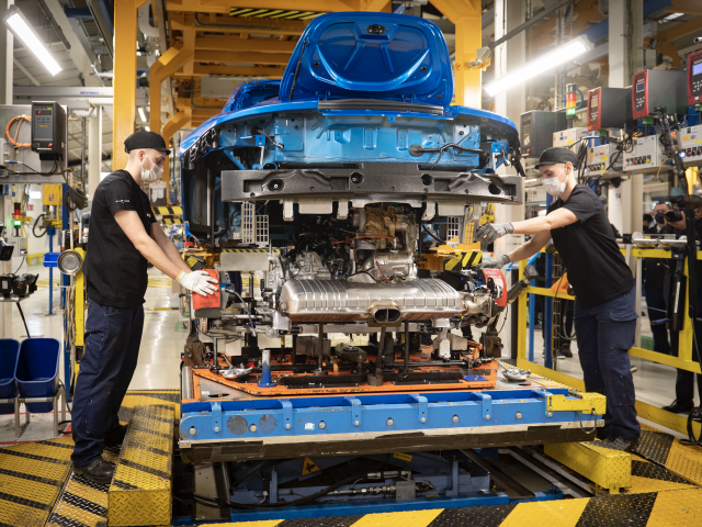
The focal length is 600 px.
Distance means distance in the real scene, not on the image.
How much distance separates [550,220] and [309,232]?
1337mm

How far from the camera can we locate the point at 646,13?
951 centimetres

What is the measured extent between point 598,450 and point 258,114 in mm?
2359

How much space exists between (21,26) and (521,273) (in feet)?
18.6

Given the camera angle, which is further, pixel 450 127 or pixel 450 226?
pixel 450 226

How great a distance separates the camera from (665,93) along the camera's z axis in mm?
4666

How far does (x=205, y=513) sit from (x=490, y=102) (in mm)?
10293

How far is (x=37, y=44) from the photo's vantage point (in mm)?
6952

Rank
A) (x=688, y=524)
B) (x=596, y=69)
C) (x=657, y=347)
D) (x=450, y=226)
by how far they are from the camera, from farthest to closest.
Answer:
(x=596, y=69)
(x=657, y=347)
(x=450, y=226)
(x=688, y=524)

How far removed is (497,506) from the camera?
2.55m

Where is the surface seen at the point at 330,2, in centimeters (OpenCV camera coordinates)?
(-20, -256, 586)

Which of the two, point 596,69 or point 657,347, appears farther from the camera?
point 596,69

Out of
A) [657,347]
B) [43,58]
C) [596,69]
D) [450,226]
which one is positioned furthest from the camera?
[596,69]

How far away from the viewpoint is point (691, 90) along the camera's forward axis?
168 inches

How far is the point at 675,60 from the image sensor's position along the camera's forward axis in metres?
12.1

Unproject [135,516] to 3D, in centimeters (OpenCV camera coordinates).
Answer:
(-85, 100, 238)

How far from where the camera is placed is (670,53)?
1190 centimetres

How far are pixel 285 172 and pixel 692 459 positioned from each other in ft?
9.06

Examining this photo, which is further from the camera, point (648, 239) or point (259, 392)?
point (648, 239)

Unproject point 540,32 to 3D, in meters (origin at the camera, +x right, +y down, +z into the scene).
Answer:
(3.65, -4.45, 11.40)

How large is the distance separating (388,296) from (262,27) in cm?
556

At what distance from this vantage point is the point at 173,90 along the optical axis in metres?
11.1

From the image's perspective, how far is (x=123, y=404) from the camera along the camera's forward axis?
4.28 meters
